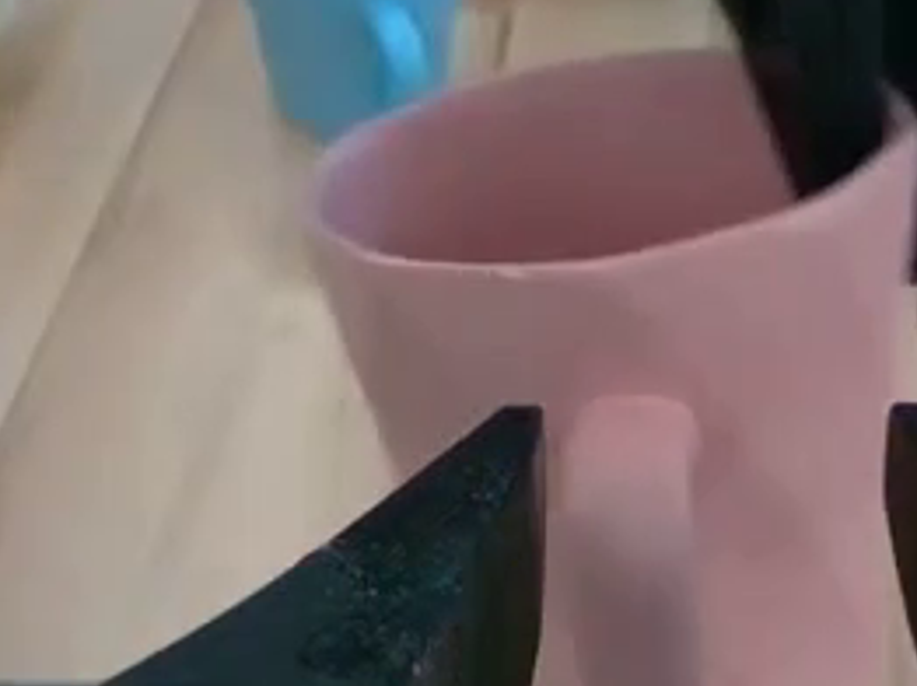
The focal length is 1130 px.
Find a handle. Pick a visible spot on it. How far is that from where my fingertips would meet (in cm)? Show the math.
Where the fingertips would meet: pixel (735, 440), depth ≈ 10.9 cm
Handle: pixel (617, 537), depth ≈ 11.3 cm
Ahead = object depth − fingertip depth = 11.3 − 10.9 = 0.4 cm
Right of the fingertips ≈ -1.1 cm
Down from the fingertips ≈ 1.0 cm
Straight-line distance = √(ahead² + right² + down²) = √(0.4² + (-1.1)² + 1.0²) = 1.5 cm
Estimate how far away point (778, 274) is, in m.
0.126
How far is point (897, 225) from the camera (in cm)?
14.0
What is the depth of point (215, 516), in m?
0.363
